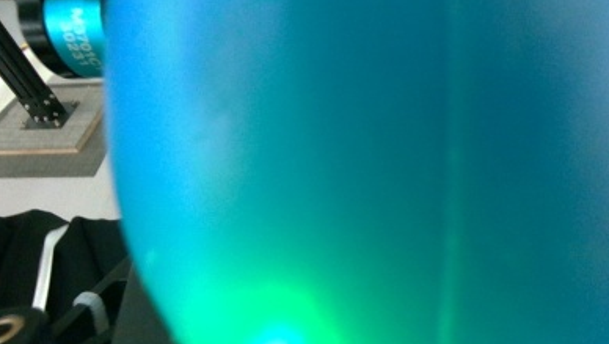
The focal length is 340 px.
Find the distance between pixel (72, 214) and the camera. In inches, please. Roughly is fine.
Close to 46 in.
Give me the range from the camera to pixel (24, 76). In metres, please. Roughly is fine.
About 1.49 m from the camera.
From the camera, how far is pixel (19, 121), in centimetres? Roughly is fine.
Its depth is about 154 cm.
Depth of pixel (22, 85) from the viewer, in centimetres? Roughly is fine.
150 cm from the camera.
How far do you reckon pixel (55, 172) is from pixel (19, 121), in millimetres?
It comes to 457 mm.
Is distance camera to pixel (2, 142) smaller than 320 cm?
yes
